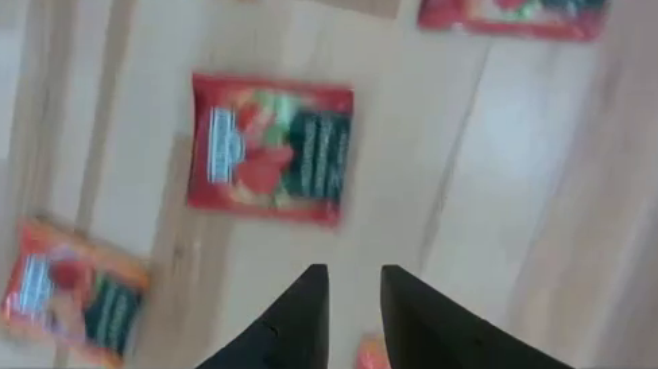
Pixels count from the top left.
Q: How far is the red tea packet seen at (x=271, y=123) from the end effector fingertips?
A) 2.8 cm B) 5.7 cm C) 1.4 cm D) 11.5 cm
A: D)
